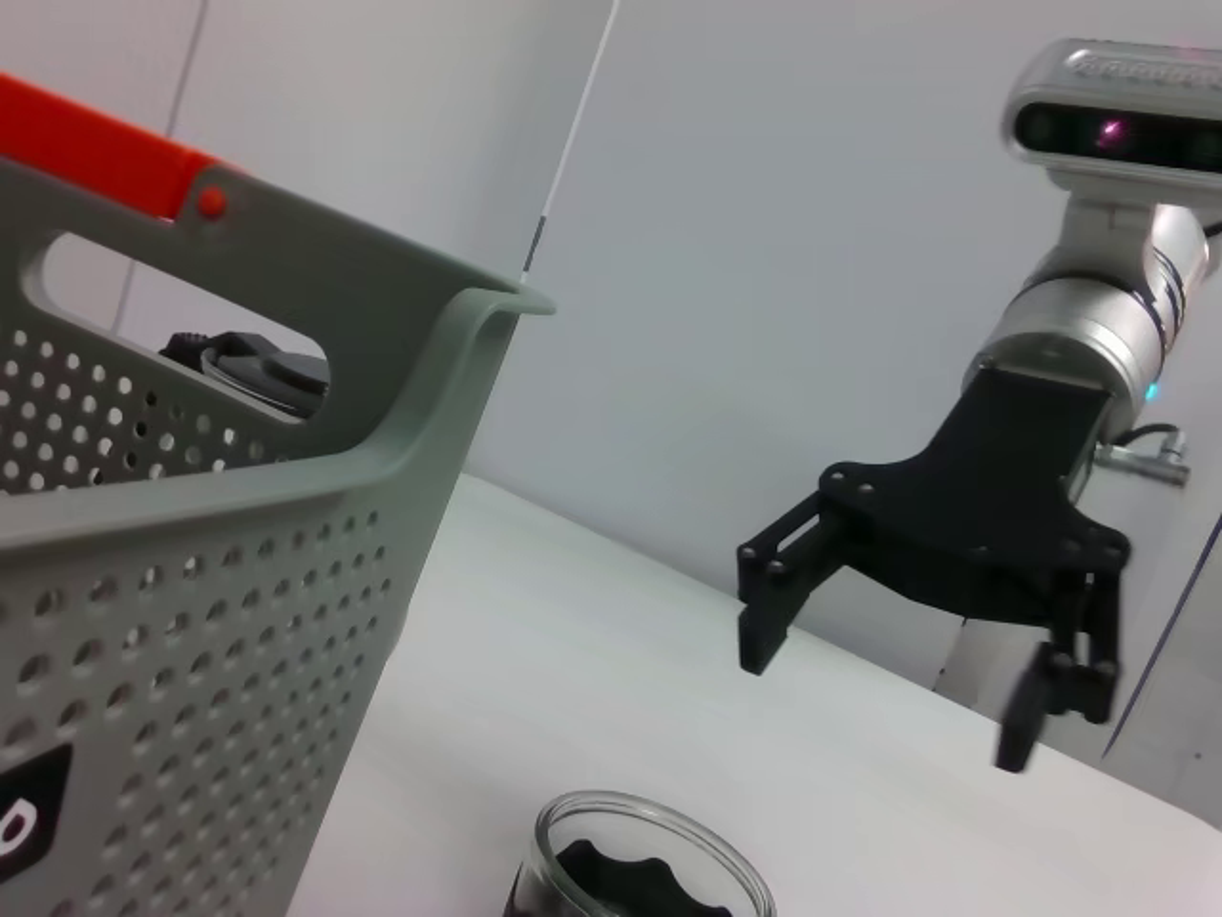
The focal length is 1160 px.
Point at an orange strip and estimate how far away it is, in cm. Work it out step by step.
Location: (52, 134)
Edge pixels: (81, 185), (109, 116)
Apparent size = sqrt((109 - 81)^2 + (185 - 116)^2) = 74 px
Actual size: about 2.3 cm
Distance = focal length * actual size / apparent size = 1160 * 2.3 / 74 = 36.1 cm
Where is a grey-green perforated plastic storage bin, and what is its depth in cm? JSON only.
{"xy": [201, 621], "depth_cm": 19.9}
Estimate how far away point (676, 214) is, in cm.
84.2
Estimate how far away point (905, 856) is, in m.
0.513
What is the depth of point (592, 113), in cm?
85.2
